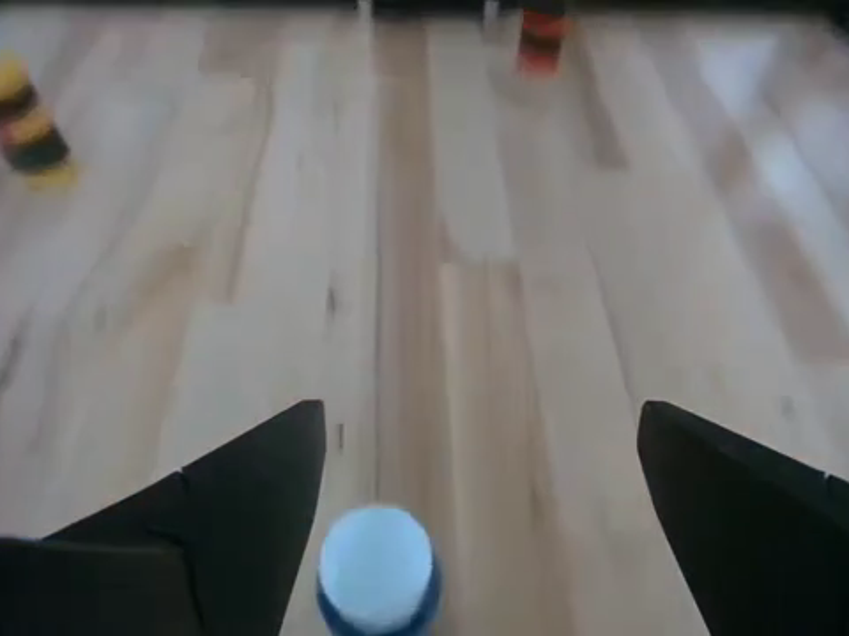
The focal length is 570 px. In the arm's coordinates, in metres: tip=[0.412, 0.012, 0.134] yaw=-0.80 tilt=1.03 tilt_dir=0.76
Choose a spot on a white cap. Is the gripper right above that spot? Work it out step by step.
White cap: pixel (377, 559)
Where the gripper would land: (465, 603)
Gap right in the picture ≈ -0.025 m
Gap up in the picture ≈ -0.012 m, after correcting for the viewing angle (in raw pixels, the point is above the landing spot)
Picture right, in the arm's axes = (cos(yaw), sin(yaw)) = (cos(-0.80), sin(-0.80)) = (0.697, -0.717)
Picture up, in the arm's axes = (-sin(yaw), cos(yaw)) = (0.717, 0.697)
Move = gap right * picture right + gap up * picture up = -0.025 * (0.697, -0.717) + (-0.012) * (0.717, 0.697) = (-0.026, 0.010) m
Target = tip + move = (0.412, 0.012) + (-0.026, 0.010) = (0.386, 0.022) m
Length of the move = sqrt((-0.026)^2 + 0.010^2) = 0.028 m
Lined up (within 0.02 m)? 0.028 >= 0.02, so no
